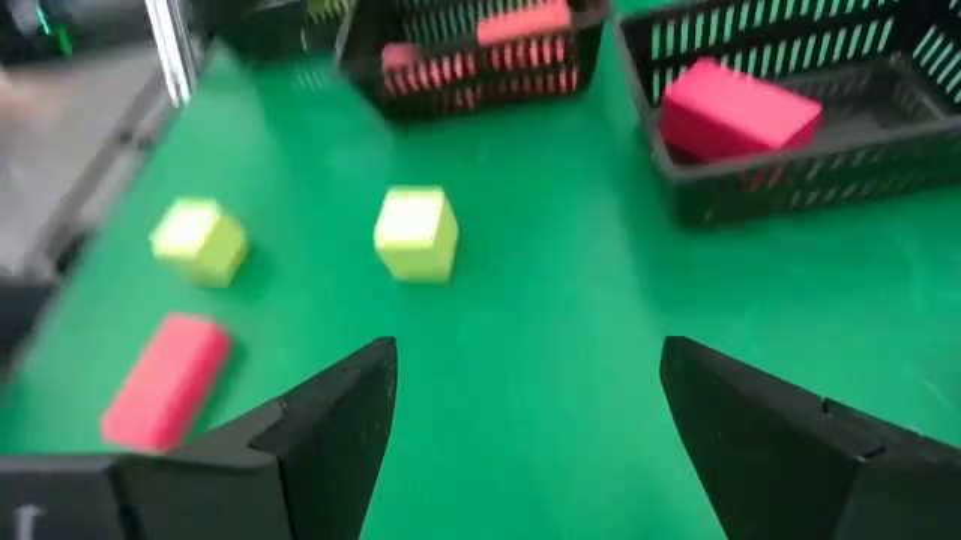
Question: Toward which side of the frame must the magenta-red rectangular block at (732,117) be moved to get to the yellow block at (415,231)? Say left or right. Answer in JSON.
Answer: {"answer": "left"}

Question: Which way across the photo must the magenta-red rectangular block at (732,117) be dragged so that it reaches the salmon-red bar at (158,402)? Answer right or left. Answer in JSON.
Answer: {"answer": "left"}

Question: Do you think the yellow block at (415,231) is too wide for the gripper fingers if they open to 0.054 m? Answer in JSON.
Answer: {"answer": false}

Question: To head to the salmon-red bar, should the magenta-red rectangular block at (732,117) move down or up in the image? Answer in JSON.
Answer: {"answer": "down"}

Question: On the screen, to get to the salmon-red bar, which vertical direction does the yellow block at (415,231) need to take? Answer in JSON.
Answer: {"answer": "down"}

